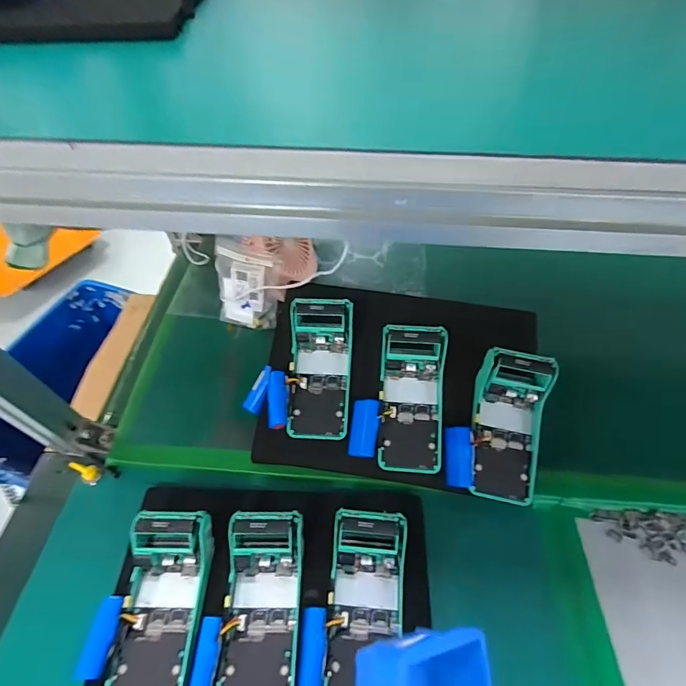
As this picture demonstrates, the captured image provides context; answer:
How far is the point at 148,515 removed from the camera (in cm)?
43.0

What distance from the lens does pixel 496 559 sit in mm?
487

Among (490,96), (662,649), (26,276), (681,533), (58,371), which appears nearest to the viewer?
(662,649)

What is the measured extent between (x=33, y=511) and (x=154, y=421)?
168 millimetres

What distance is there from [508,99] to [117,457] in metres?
0.951

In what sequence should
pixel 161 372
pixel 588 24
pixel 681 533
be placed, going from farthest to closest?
pixel 588 24 > pixel 161 372 > pixel 681 533

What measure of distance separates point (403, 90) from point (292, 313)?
2.114 feet

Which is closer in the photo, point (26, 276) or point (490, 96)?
point (490, 96)

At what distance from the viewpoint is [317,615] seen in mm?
404

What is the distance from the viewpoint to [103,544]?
1.560 feet

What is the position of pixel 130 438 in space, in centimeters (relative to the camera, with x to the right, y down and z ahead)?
(-29.1, 13.1, 55.4)

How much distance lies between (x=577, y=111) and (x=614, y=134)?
0.087m

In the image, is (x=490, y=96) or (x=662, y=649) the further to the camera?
(x=490, y=96)

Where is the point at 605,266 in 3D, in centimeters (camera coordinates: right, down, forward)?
(42.8, -12.5, 65.7)

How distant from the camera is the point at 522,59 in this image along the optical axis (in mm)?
777

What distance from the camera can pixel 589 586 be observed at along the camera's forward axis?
1.480 feet

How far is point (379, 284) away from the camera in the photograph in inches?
27.97

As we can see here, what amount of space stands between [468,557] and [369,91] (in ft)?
2.907

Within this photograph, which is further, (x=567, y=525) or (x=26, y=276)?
(x=26, y=276)

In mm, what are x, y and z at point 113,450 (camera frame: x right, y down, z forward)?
(-310, 145, 544)

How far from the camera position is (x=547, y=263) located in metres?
0.708

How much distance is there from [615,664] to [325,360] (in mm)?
442

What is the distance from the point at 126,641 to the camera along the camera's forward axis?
0.407 meters
